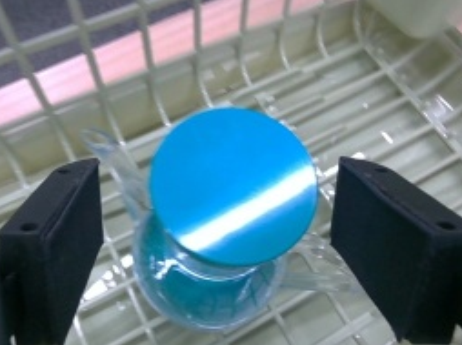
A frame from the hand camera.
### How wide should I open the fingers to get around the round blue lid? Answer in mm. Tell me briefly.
Around 42mm, I'd say.

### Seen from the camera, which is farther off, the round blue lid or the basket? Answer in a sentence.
The basket is the more distant one.

